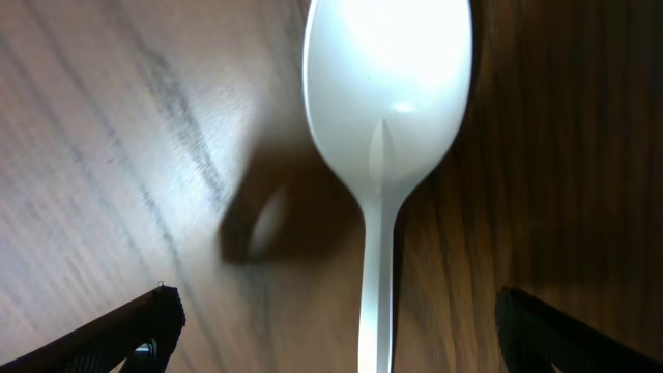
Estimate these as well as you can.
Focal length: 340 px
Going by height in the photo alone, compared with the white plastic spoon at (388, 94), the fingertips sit lower.
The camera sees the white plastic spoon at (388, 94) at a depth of 8 cm.
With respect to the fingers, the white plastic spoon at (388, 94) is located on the right.
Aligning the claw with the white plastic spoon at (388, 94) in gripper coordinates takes 1 cm right and 6 cm up.
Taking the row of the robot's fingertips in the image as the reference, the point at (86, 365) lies below it.
